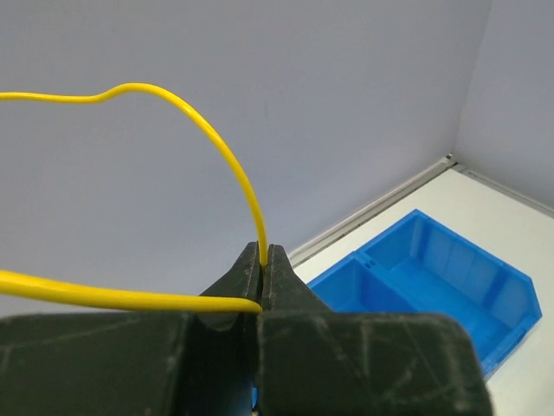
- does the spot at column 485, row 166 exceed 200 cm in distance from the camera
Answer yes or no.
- No
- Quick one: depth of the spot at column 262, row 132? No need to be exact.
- 53 cm
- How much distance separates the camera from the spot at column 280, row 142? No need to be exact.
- 56 cm
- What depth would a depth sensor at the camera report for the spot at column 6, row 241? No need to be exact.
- 40 cm
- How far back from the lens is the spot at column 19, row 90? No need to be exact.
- 33 cm
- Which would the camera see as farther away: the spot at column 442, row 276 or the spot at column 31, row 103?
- The spot at column 442, row 276
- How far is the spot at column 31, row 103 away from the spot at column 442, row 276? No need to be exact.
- 66 cm
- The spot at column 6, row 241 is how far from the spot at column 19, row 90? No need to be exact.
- 18 cm
